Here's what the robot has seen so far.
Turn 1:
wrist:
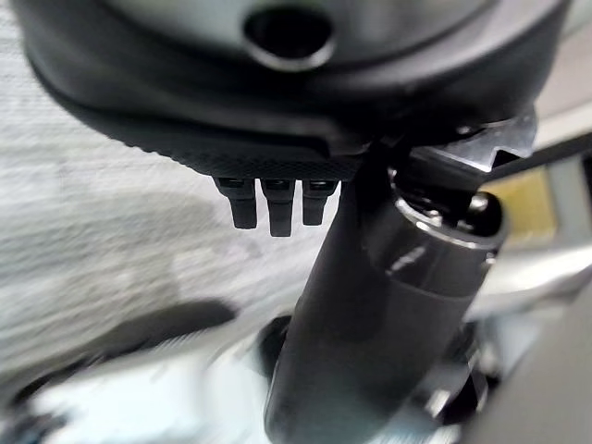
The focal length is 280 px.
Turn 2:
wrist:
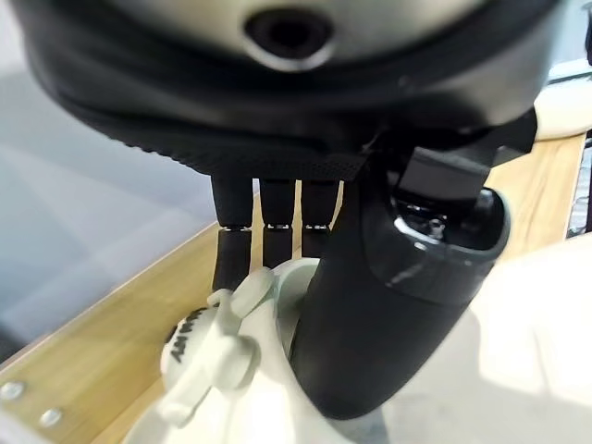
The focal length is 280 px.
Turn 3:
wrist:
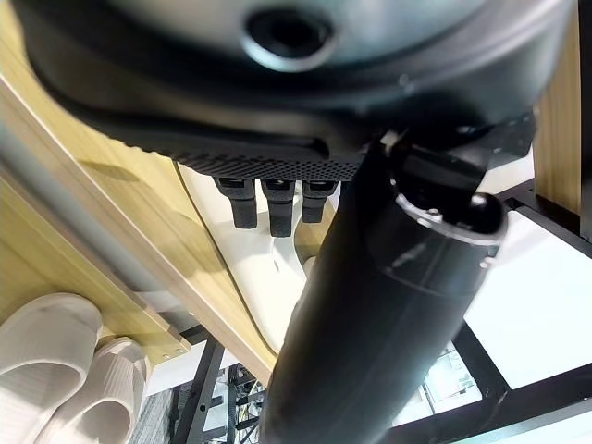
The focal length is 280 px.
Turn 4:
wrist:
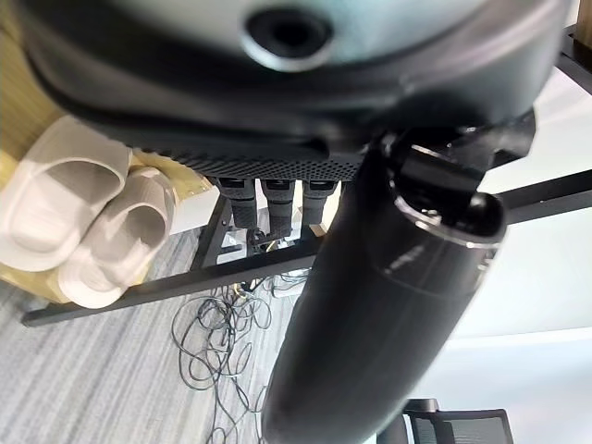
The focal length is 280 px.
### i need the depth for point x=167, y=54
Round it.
approximately 0.04 m

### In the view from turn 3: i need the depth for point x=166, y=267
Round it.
approximately 0.15 m

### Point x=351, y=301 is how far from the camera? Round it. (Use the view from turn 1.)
approximately 0.07 m

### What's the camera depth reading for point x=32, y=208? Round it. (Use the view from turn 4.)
approximately 0.33 m

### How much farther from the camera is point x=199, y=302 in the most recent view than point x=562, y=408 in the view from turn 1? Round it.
0.78 m

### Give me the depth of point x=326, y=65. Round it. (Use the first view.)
approximately 0.04 m

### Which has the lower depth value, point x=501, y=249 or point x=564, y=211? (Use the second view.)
point x=501, y=249

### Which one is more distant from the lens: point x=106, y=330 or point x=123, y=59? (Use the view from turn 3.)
point x=106, y=330

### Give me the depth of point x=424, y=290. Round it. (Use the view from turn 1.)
approximately 0.06 m

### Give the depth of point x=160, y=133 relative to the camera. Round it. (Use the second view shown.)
approximately 0.06 m

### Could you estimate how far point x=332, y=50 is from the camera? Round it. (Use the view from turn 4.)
approximately 0.04 m

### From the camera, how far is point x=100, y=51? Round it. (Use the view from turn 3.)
approximately 0.04 m

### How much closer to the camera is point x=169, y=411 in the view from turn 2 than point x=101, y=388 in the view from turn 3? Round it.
0.27 m

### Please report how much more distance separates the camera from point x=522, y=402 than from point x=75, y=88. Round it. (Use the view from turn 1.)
approximately 0.09 m

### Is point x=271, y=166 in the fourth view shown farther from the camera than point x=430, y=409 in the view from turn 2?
no

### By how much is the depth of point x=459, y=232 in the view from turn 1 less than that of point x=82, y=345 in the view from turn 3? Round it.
0.29 m

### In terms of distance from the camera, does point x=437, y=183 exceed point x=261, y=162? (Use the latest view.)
no

